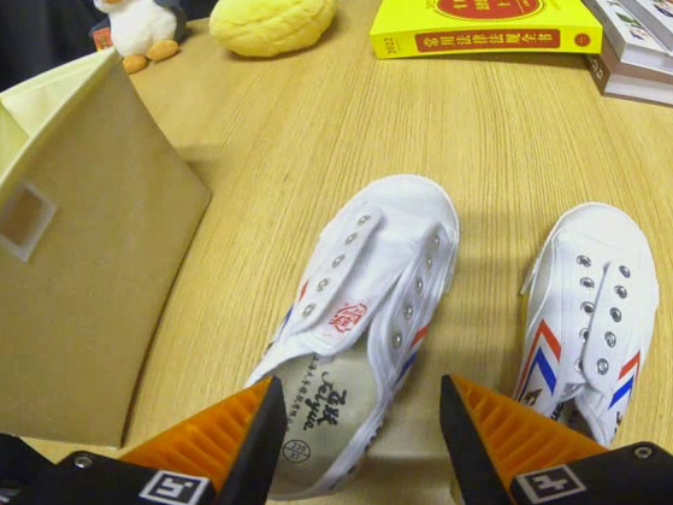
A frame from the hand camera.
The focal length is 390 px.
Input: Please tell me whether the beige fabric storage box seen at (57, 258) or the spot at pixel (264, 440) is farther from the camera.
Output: The beige fabric storage box seen at (57, 258)
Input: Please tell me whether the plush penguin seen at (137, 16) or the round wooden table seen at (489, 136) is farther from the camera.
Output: The plush penguin
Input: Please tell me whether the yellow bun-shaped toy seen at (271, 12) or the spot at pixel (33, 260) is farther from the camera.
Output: The yellow bun-shaped toy seen at (271, 12)
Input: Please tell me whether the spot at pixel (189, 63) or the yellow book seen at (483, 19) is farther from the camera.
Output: The spot at pixel (189, 63)
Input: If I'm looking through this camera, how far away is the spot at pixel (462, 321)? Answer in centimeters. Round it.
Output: 26 cm
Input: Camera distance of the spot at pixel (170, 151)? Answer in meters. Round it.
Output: 0.28 m
